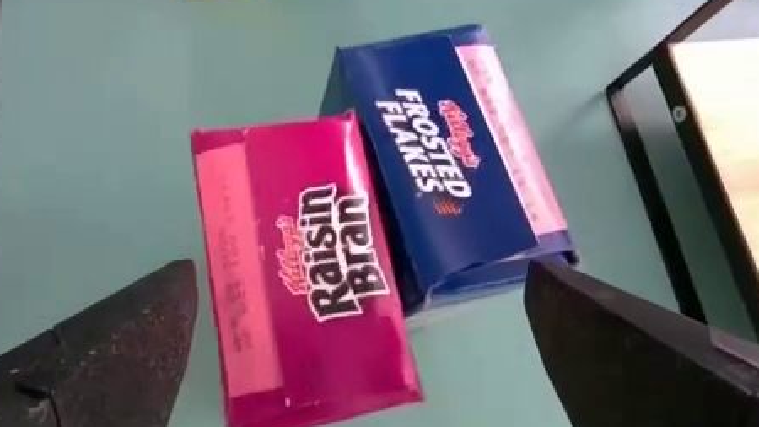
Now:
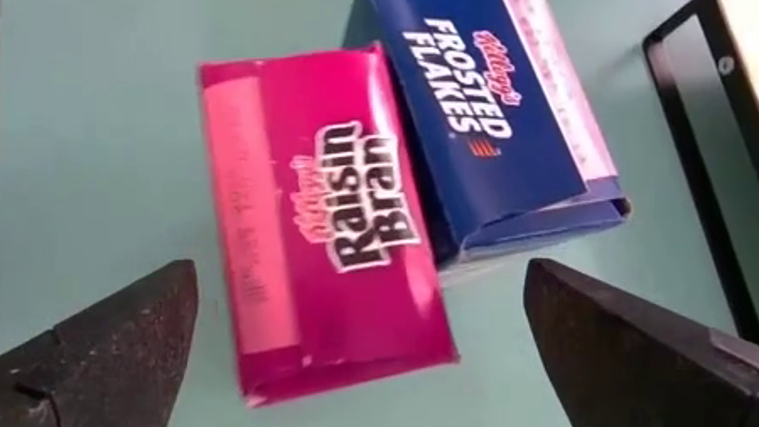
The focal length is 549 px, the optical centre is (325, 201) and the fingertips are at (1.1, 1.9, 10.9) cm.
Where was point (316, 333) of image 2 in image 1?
[296, 376]
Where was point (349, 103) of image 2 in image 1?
[327, 167]
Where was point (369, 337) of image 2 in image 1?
[343, 380]
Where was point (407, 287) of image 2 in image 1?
[377, 334]
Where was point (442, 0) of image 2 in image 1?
[410, 72]
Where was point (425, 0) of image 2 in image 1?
[396, 72]
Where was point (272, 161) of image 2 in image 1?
[257, 220]
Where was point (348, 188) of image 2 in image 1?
[325, 245]
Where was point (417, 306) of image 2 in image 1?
[386, 351]
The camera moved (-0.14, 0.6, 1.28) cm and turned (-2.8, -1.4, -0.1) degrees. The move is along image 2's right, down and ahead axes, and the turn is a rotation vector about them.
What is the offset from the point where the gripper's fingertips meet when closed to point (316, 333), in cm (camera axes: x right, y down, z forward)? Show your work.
Match in image 1: (296, 376)
Lens distortion: small
Without the rotation = (296, 376) rotated by (2.8, 1.4, 0.1) degrees = (309, 347)
Disparity in y = 347 - 333 = 14 px
Pixels from centre = 347 - 201 = 146 px
Depth = (focal length * move down - pixels from centre * move ahead) / disparity = (549 * 0.6 - 146 * 1.28) / 14 = (329.4 - 186.88) / 14 = 142.52 / 14 = 10.2 cm
Right of the camera = (x - centre x) * depth / focal length = (316 - 325) * 10.2 / 549 = -0.2 cm
Down from the camera = (y - centre y) * depth / focal length = (333 - 201) * 10.2 / 549 = 2.5 cm
From the fingertips = (right, down, depth) - fingertips = (-0.2, 2.5, 10.2) - (1.1, 1.9, 10.9) = (-1.3, 0.6, -0.7) cm
Is that point where the fingertips would close? yes
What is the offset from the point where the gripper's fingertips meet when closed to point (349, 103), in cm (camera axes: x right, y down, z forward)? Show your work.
Match in image 1: (327, 167)
Lens distortion: small
Without the rotation = (327, 167) rotated by (2.8, 1.4, 0.1) degrees = (341, 140)
Disparity in y = 140 - 103 = 37 px
Pixels from centre = 140 - 201 = -61 px
Depth = (focal length * move down - pixels from centre * move ahead) / disparity = (549 * 0.6 - (-61) * 1.28) / 37 = (329.4 - (-78.08)) / 37 = 407.48 / 37 = 11.0 cm
Right of the camera = (x - centre x) * depth / focal length = (349 - 325) * 11.0 / 549 = 0.5 cm
Down from the camera = (y - centre y) * depth / focal length = (103 - 201) * 11.0 / 549 = -2.0 cm
From the fingertips = (right, down, depth) - fingertips = (0.5, -2.0, 11.0) - (1.1, 1.9, 10.9) = (-0.6, -3.9, 0.1) cm
Is that point where the fingertips would close? no
